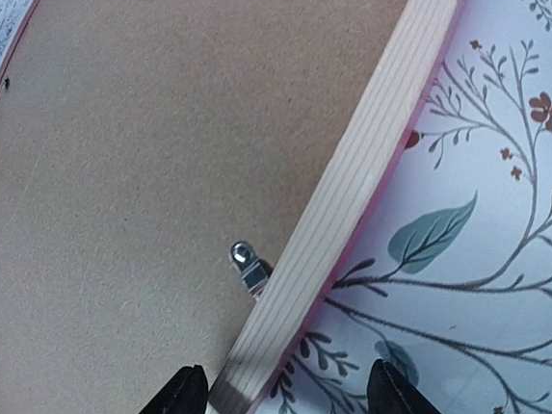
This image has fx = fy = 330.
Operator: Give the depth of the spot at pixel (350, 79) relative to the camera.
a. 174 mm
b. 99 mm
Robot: b. 99 mm
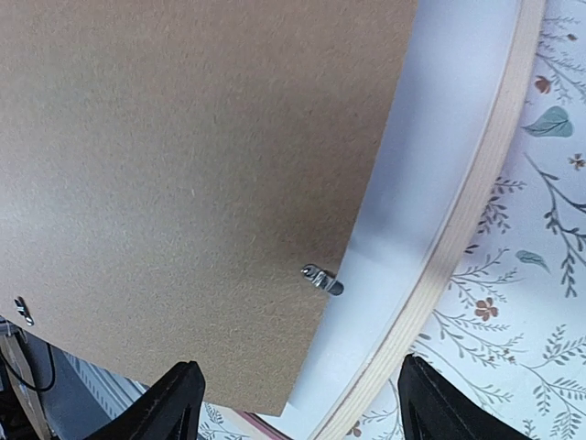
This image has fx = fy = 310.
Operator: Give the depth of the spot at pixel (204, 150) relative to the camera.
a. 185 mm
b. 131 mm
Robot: b. 131 mm
